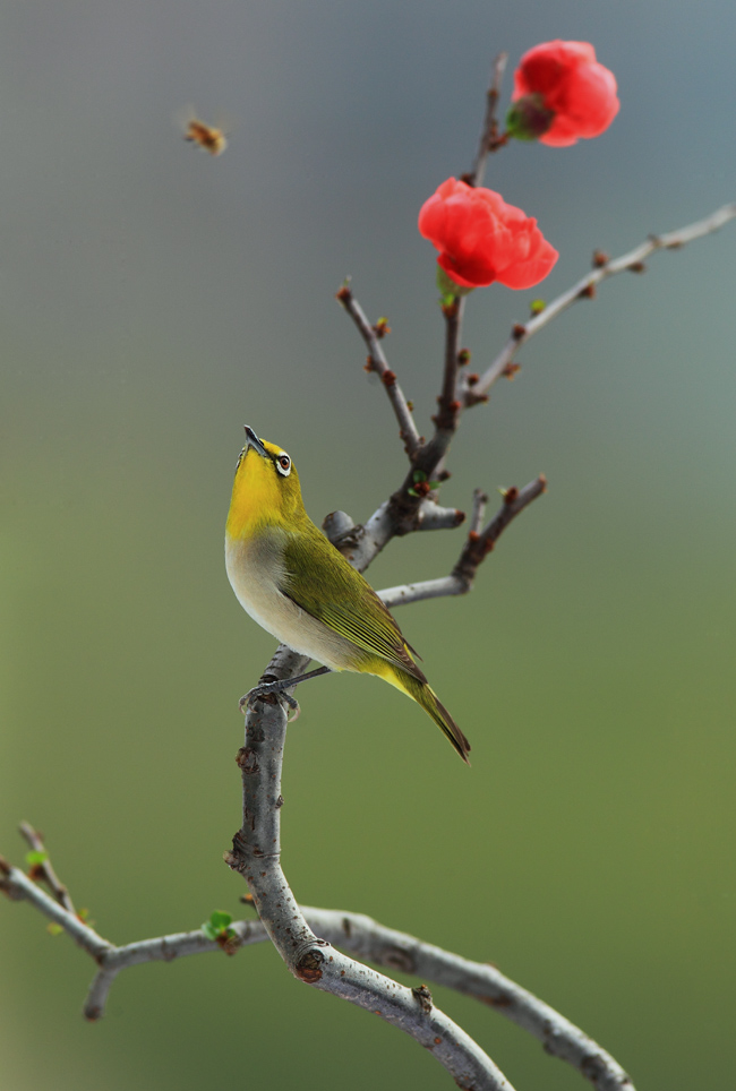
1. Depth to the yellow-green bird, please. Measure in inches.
12.9 inches
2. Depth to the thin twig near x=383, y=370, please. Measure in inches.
14.1 inches
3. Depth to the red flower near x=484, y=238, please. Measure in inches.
12.3 inches
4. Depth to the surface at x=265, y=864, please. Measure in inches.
12.0 inches
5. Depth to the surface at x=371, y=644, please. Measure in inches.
12.9 inches
